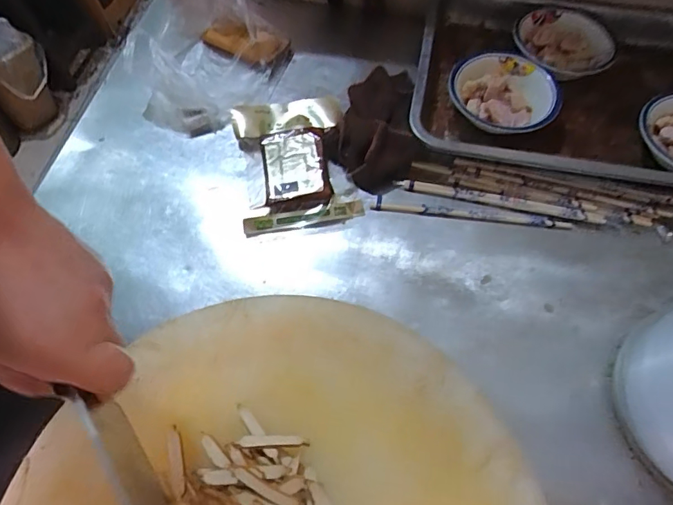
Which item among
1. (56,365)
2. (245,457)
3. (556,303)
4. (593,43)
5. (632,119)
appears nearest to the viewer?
(56,365)

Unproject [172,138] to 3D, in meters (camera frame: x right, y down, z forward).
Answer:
(-0.206, -0.143, 0.581)

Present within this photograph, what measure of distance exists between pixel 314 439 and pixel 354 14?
60.2 centimetres

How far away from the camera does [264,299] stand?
1.389ft

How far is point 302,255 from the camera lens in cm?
50.2

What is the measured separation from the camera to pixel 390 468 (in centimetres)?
35.6

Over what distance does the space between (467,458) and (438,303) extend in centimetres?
15.9

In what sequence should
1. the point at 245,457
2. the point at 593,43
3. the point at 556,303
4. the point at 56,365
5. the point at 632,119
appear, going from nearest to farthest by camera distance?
the point at 56,365
the point at 245,457
the point at 556,303
the point at 632,119
the point at 593,43

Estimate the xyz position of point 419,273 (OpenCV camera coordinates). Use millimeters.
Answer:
(87, 22, 489)

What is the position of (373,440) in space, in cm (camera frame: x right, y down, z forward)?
(2.9, 14.8, 36.6)

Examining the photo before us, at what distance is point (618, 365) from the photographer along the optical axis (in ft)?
1.44

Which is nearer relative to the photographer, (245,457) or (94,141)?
(245,457)

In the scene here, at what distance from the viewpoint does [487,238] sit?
19.85 inches

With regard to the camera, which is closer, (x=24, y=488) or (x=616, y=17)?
(x=24, y=488)

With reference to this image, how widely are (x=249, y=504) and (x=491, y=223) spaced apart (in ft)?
1.20

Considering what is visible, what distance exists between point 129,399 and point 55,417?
60 mm

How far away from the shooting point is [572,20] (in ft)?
2.01

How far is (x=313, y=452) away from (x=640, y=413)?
0.29m

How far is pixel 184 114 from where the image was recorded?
0.58 m

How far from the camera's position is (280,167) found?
0.53 metres

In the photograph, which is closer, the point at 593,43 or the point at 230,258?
the point at 230,258

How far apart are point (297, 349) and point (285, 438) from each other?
72 millimetres

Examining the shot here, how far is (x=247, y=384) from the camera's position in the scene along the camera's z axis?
1.254ft
